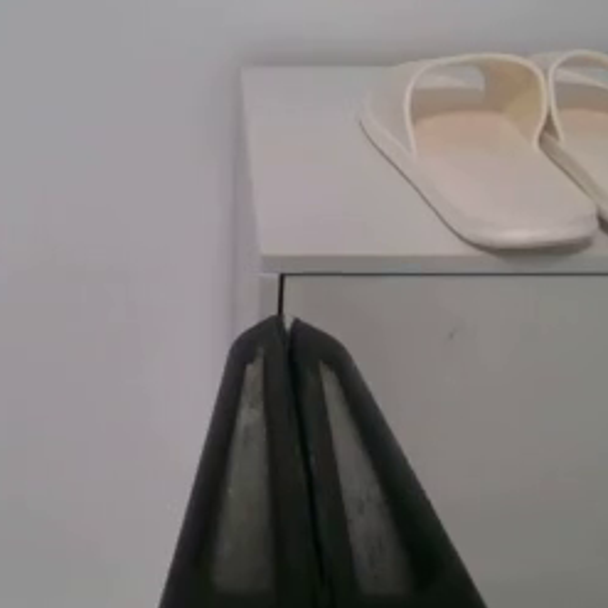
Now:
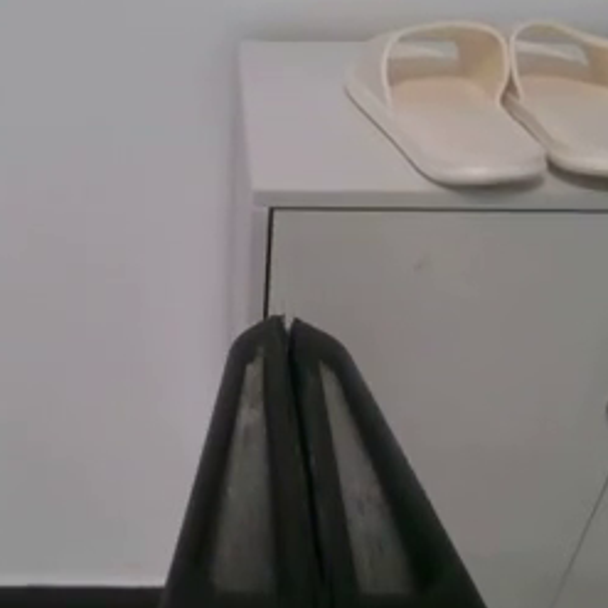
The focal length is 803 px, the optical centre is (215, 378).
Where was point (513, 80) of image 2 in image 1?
[551, 119]
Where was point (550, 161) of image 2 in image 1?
[601, 218]
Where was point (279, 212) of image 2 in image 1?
[290, 278]
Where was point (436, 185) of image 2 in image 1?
[473, 247]
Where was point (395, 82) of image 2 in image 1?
[418, 121]
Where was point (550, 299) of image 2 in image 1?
[597, 369]
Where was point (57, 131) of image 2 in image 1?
[44, 164]
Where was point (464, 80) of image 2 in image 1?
[494, 114]
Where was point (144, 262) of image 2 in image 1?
[139, 301]
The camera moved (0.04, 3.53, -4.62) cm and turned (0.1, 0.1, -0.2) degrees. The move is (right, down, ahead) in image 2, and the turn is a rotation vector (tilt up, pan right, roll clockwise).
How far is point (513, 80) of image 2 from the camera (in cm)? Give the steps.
Match in image 1: (551, 119)
Lens distortion: small
Corrected for the turn = (551, 119) rotated by (-0.1, -0.1, 0.2) degrees = (550, 122)
Parallax in y = 122 - 80 = 42 px
Pixels from centre = 122 - 378 = -256 px
Depth = (focal length * move down - pixels from centre * move ahead) / parallax = (803 * 3.53 - (-256) * (-4.62)) / 42 = (2834.59 - 1182.72) / 42 = 1651.87 / 42 = 39.3 cm
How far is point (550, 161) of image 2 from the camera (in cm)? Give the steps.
Match in image 1: (601, 218)
Lens distortion: small
Corrected for the turn = (601, 218) rotated by (-0.1, -0.1, 0.2) degrees = (600, 221)
Parallax in y = 221 - 161 = 60 px
Pixels from centre = 221 - 378 = -157 px
Depth = (focal length * move down - pixels from centre * move ahead) / parallax = (803 * 3.53 - (-157) * (-4.62)) / 60 = (2834.59 - 725.34) / 60 = 2109.25 / 60 = 35.2 cm
